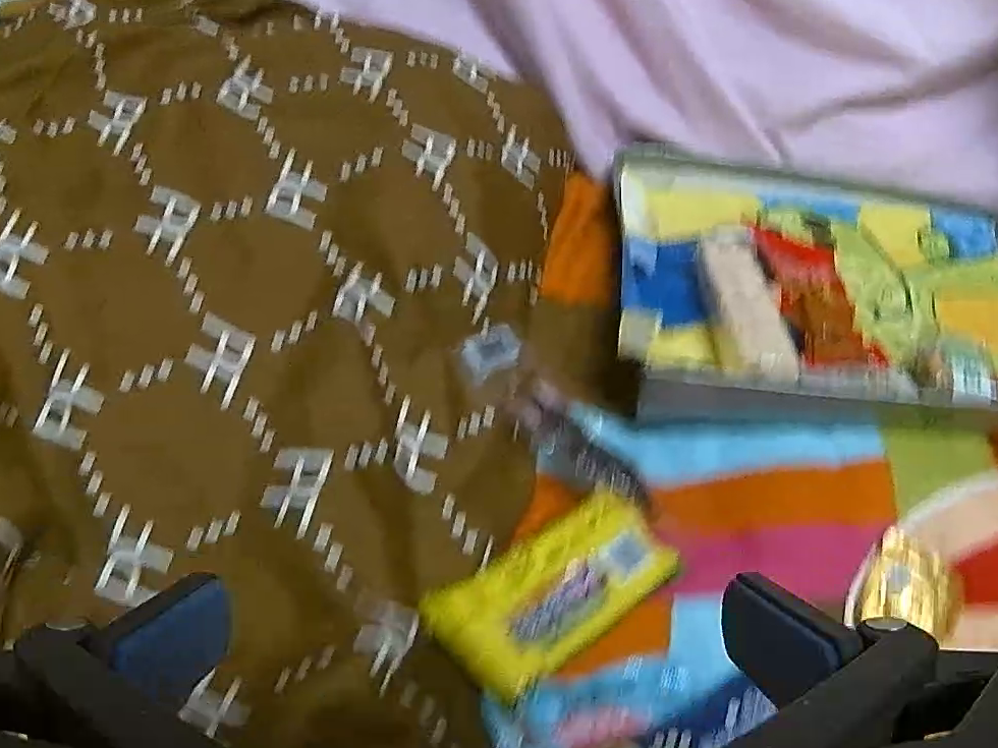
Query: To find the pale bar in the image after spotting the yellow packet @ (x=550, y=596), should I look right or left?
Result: right
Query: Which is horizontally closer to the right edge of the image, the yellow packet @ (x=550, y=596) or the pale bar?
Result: the pale bar
